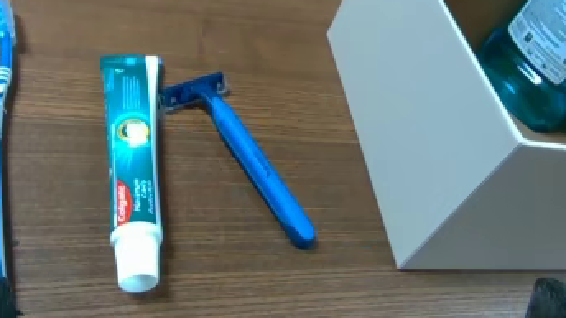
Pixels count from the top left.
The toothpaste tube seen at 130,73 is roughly two centimetres across.
